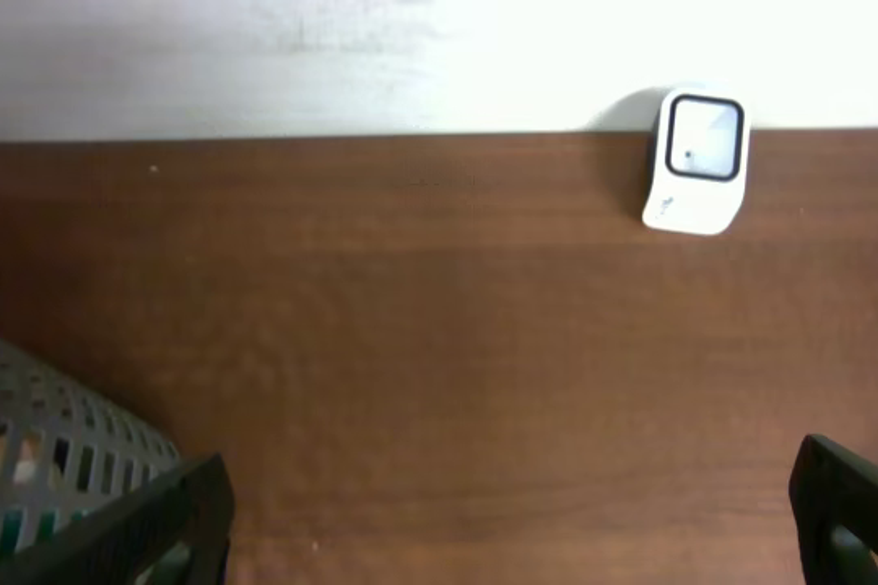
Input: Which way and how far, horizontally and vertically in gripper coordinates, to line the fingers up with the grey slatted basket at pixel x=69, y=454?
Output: left by 23.4 cm / down by 13.2 cm
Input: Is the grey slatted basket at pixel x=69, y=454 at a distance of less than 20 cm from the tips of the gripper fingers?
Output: no
